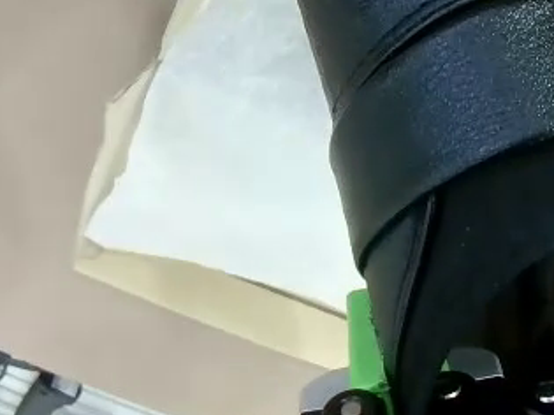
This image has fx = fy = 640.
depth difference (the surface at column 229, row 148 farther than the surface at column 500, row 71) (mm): 248
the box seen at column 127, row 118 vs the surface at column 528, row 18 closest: surface at column 528, row 18
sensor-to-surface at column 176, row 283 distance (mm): 469
